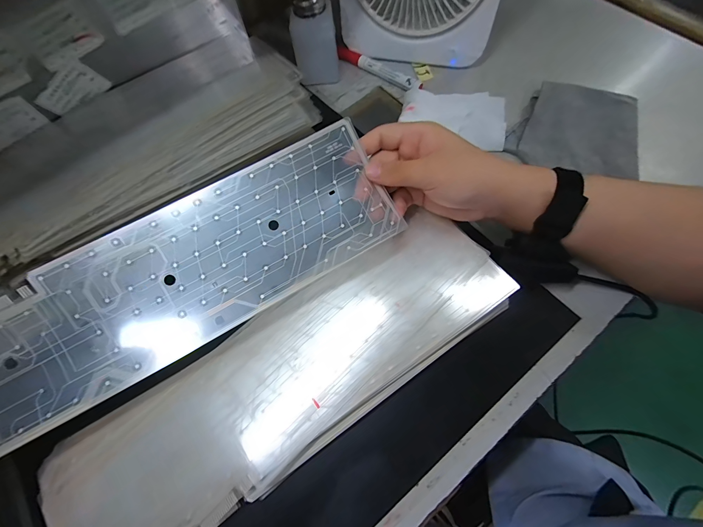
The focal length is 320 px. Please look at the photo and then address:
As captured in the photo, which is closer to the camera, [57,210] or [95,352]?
[95,352]

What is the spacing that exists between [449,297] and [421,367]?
0.068 metres

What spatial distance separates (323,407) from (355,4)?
0.468 metres

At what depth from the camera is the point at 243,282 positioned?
0.261 metres

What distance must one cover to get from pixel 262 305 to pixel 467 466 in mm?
213

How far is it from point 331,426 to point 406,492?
0.079 meters

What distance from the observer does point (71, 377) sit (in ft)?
0.787

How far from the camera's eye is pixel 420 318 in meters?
0.283

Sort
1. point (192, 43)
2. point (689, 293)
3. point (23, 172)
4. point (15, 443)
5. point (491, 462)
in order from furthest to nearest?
point (491, 462) > point (192, 43) > point (23, 172) > point (689, 293) > point (15, 443)

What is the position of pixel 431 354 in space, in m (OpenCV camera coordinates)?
(0.070, 0.079, 0.275)

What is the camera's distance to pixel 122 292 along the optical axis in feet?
0.819

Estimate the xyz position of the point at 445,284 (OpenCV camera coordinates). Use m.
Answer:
(0.088, 0.020, 0.294)

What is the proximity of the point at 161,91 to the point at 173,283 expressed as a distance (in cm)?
25.9

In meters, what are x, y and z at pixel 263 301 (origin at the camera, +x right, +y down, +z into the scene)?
(-0.073, 0.032, 0.262)

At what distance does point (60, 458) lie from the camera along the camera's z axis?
269 millimetres

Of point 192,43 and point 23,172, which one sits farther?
point 192,43

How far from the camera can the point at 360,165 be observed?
28.3cm

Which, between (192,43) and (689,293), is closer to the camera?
(689,293)

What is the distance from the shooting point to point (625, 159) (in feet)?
1.158

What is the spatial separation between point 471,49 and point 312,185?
306 millimetres

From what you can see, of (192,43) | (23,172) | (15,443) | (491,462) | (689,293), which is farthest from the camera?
(491,462)

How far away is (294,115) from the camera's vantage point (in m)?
0.319

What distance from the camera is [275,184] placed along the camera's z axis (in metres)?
0.271
